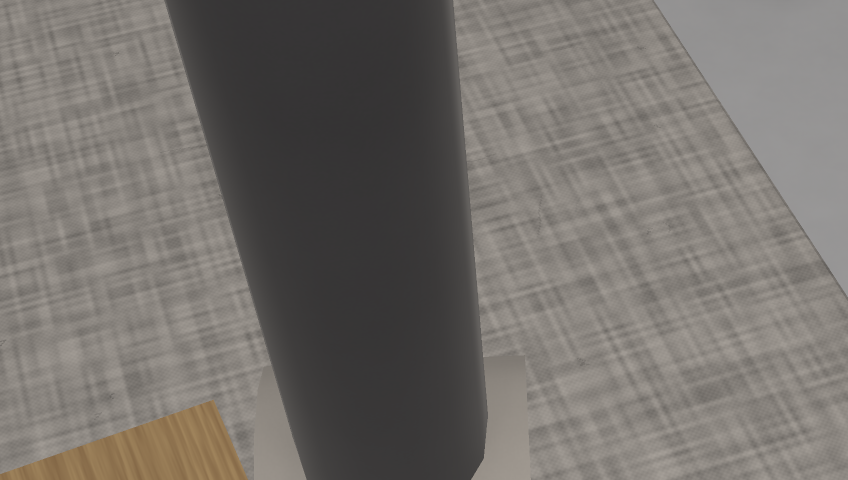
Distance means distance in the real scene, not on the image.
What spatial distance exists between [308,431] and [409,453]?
0.025 metres

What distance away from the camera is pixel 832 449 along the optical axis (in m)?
0.697

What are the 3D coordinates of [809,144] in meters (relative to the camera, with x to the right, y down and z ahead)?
(0.441, -0.109, 2.153)

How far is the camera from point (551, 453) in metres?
0.705

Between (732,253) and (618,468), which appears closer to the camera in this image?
(618,468)

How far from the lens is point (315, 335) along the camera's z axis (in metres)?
0.400

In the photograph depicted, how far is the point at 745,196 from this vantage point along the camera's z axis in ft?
2.602

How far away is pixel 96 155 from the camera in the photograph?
0.839 meters

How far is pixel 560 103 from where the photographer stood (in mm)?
842

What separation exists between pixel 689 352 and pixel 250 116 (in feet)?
1.410

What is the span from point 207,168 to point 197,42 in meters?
0.510

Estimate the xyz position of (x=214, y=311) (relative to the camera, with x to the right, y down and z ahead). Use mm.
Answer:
(-85, 29, 767)

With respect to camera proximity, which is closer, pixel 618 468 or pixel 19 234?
pixel 618 468

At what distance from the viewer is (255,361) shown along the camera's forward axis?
74.7 centimetres

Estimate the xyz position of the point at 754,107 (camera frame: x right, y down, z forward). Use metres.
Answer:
(0.387, -0.155, 2.204)

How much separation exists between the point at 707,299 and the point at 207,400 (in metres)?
0.203

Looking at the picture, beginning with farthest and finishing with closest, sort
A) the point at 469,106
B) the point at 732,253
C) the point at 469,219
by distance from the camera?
the point at 469,106, the point at 732,253, the point at 469,219

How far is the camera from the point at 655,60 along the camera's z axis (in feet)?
2.816

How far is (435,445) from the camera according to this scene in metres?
0.454

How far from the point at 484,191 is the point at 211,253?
119mm

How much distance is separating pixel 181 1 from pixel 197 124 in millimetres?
539

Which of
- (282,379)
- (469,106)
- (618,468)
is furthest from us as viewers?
(469,106)

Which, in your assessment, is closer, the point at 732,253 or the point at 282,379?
the point at 282,379
